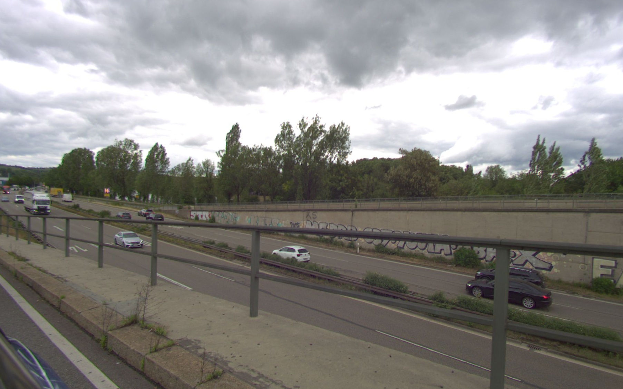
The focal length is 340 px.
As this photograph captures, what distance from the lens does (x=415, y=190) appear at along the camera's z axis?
44770mm

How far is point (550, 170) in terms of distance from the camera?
1466 inches

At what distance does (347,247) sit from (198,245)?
1671 cm

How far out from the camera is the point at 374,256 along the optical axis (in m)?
36.4

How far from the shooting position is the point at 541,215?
28.3m

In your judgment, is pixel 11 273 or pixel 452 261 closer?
pixel 11 273

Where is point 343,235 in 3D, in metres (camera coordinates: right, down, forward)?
(3.85, 4.86, 41.70)

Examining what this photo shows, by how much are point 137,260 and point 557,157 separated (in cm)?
4781

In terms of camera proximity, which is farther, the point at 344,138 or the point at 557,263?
the point at 344,138

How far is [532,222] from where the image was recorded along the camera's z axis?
28.7m

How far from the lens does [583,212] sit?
26476 mm

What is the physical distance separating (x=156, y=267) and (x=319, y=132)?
130 feet

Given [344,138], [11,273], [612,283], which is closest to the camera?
[11,273]

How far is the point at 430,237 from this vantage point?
34422mm

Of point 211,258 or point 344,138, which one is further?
point 344,138

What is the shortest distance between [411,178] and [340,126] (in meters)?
25.8

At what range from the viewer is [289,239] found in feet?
154

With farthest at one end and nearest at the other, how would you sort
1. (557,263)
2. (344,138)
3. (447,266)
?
(344,138)
(447,266)
(557,263)

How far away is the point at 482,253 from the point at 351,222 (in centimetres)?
1470

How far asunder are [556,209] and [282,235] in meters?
32.4

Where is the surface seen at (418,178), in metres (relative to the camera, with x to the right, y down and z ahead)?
(13.87, -1.97, 44.71)

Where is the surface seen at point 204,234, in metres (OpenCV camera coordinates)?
(-15.37, 5.64, 49.61)

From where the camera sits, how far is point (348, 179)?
53.9 metres
